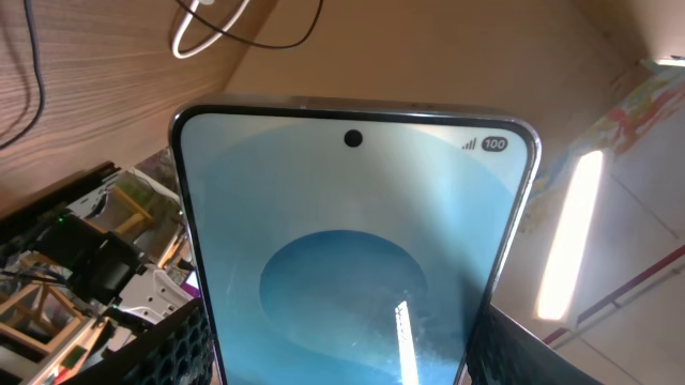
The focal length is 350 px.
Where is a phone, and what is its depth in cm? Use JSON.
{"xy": [355, 197], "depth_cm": 7.3}
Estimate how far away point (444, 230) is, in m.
0.076
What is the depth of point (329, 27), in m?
0.791
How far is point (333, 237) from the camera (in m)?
0.078
